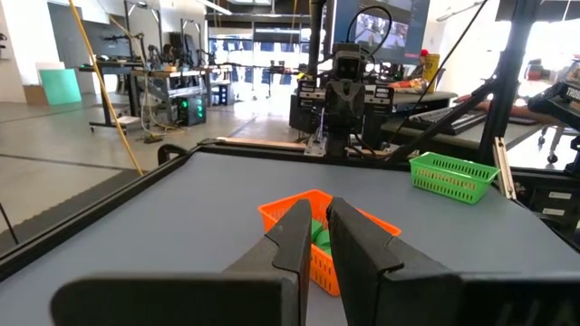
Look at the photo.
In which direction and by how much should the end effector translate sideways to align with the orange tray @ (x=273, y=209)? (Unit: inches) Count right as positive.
-1.5

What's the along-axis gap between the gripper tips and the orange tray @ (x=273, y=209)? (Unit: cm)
26.2

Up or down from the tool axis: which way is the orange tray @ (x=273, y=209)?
down

